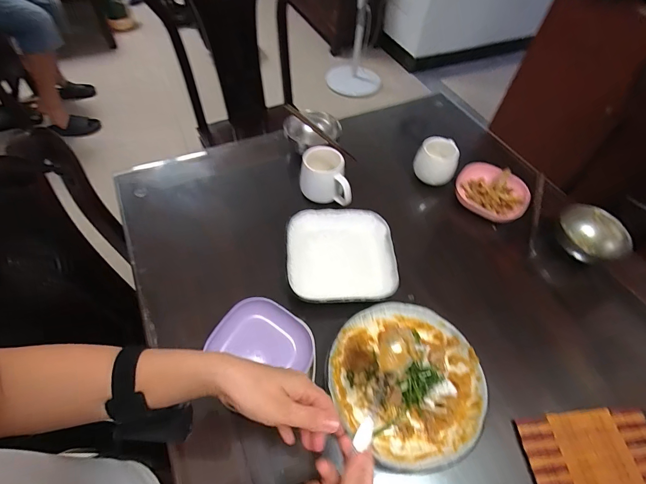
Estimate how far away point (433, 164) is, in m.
0.74
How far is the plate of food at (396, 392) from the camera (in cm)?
50.1
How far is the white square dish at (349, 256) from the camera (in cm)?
64.3
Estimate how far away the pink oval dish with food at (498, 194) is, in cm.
76.5
